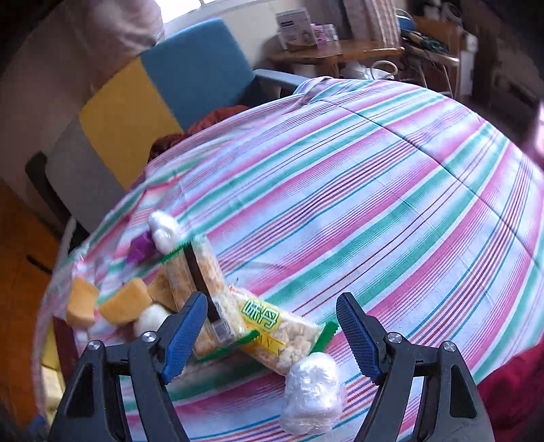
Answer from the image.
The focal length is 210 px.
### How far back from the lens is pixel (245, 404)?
It's roughly 138 mm from the lens.

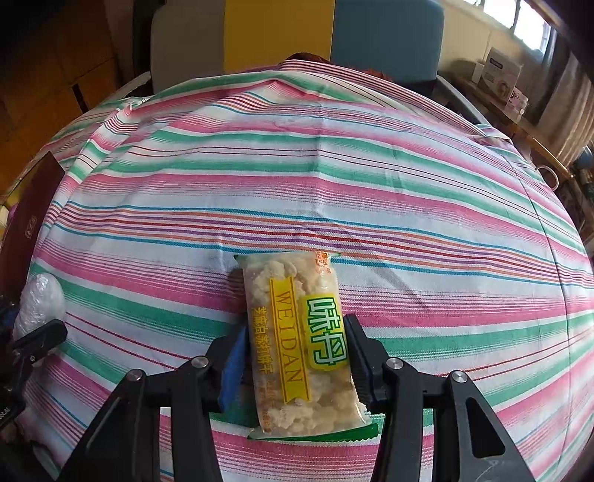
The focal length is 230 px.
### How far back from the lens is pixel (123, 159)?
It's roughly 177 mm from the lens.

